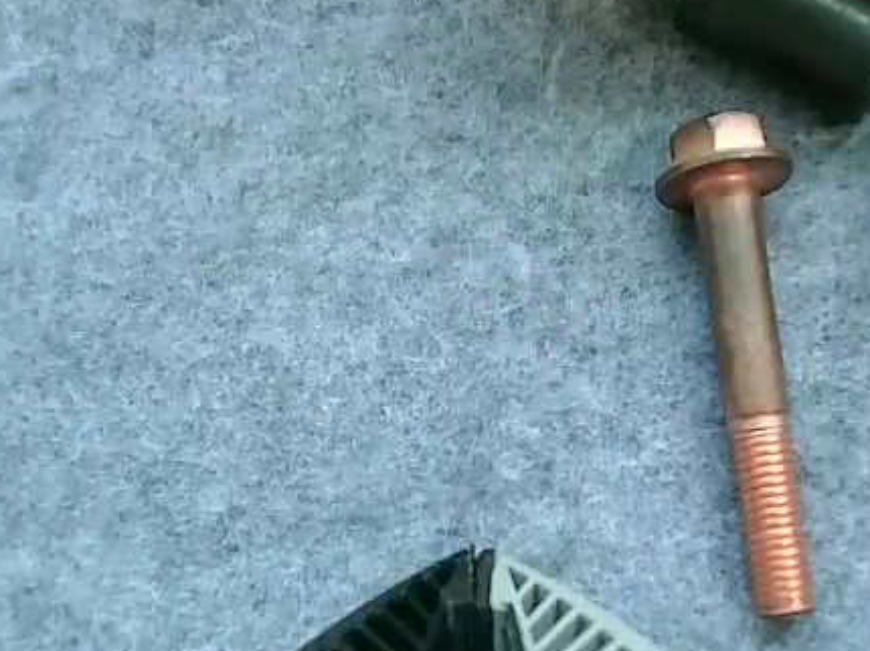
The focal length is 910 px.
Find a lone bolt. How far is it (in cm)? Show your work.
Pixel: (745, 356)
Edges: (719, 114), (743, 531)
Size in pixels = √((743 − 719)² + (531 − 114)²) = 418 px
True size ≈ 6.1 cm
Distance from the camera = focal length × true size / size in pixels = 910 × 6.1 / 418 = 13.3 cm
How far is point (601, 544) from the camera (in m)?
0.139
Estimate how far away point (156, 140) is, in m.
0.159
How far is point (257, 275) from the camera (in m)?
0.153
